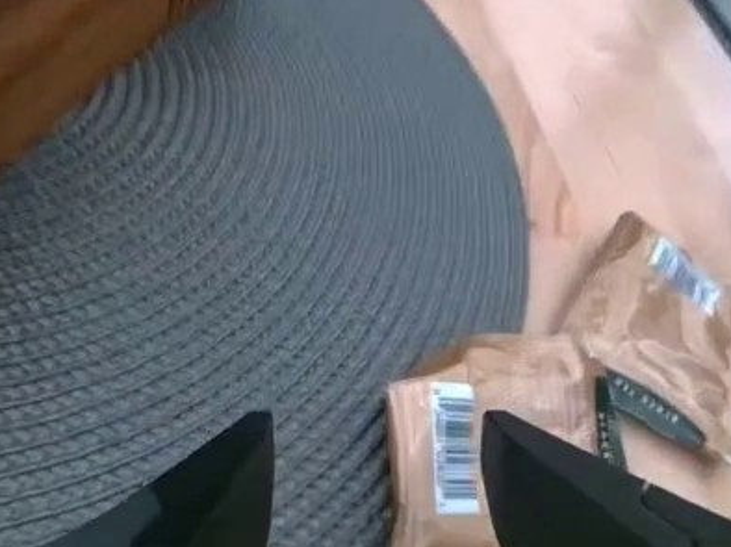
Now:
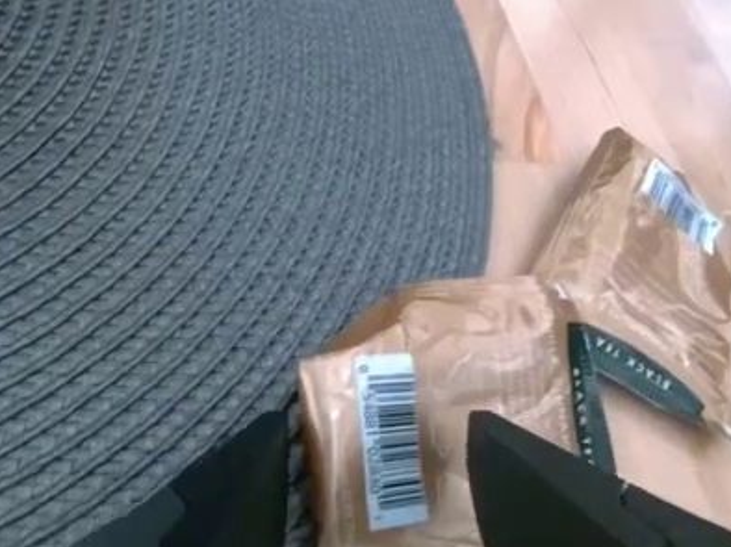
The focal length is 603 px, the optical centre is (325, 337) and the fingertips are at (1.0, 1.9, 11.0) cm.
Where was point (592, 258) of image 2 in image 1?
[611, 315]
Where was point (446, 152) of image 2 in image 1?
[491, 230]
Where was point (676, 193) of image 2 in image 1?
[680, 265]
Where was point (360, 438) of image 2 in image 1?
[431, 443]
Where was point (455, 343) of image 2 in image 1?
[505, 381]
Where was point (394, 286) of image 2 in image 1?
[453, 332]
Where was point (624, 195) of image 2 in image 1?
[637, 265]
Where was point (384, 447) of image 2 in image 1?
[449, 452]
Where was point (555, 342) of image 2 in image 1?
[584, 389]
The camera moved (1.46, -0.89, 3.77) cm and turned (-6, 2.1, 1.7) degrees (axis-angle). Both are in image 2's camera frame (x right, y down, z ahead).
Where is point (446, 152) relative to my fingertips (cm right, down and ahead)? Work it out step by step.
Same point in image 1: (491, 230)
Lens distortion: small
Corrected for the turn = (491, 230) rotated by (6, -2.1, -1.7) degrees = (467, 160)
Parallax in x = 467 - 446 = 21 px
Pixels from centre = 467 - 325 = 142 px
Depth = (focal length * move right - pixels from centre * move ahead) / parallax = (603 * 1.46 - 142 * 3.77) / 21 = (880.38 - 535.34) / 21 = 345.04 / 21 = 16.4 cm
Right of the camera = (x - centre x) * depth / focal length = (446 - 325) * 16.4 / 603 = 3.3 cm
Down from the camera = (y - centre y) * depth / focal length = (152 - 337) * 16.4 / 603 = -5.0 cm
From the fingertips = (right, down, depth) - fingertips = (3.3, -5.0, 16.4) - (1.0, 1.9, 11.0) = (2.3, -6.9, 5.4) cm
Between the fingers? no
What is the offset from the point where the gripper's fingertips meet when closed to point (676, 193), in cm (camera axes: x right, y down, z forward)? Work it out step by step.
Same point in image 1: (680, 265)
Lens distortion: small
Corrected for the turn = (680, 265) rotated by (6, -2.1, -1.7) degrees = (654, 192)
Parallax in x = 654 - 676 = -22 px
Pixels from centre = 654 - 325 = 329 px
Depth = (focal length * move right - pixels from centre * move ahead) / parallax = (603 * 1.46 - 329 * 3.77) / (-22) = (880.38 - 1240.33) / (-22) = -359.95 / (-22) = 16.4 cm
Right of the camera = (x - centre x) * depth / focal length = (676 - 325) * 16.4 / 603 = 9.5 cm
Down from the camera = (y - centre y) * depth / focal length = (193 - 337) * 16.4 / 603 = -3.9 cm
From the fingertips = (right, down, depth) - fingertips = (9.5, -3.9, 16.4) - (1.0, 1.9, 11.0) = (8.5, -5.8, 5.4) cm
Between the fingers? no
